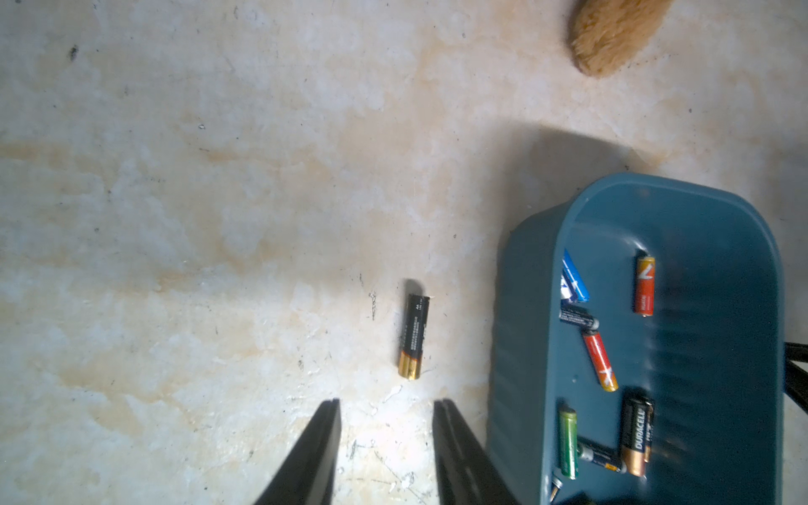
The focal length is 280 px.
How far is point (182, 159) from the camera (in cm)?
16.3
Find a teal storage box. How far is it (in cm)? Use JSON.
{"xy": [703, 353], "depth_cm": 20.1}
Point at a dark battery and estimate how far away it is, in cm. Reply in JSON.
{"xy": [410, 360], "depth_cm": 17.4}
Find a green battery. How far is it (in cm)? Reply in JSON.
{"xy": [568, 418], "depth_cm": 20.0}
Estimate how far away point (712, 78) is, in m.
0.256
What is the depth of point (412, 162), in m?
0.192
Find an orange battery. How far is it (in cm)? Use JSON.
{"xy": [646, 261], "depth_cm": 22.0}
